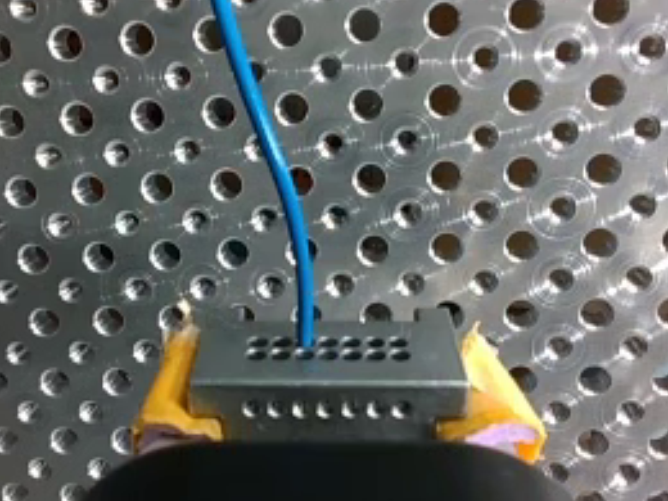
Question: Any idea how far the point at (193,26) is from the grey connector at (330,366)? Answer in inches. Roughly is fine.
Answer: 5 in.

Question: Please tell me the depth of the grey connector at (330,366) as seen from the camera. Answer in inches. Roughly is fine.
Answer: 5 in.

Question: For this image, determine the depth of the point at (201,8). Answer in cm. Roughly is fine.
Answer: 20 cm.

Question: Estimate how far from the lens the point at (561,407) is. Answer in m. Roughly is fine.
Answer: 0.23 m.

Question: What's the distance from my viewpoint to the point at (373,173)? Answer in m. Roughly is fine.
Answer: 0.21 m.

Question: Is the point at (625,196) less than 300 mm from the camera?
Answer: Yes.

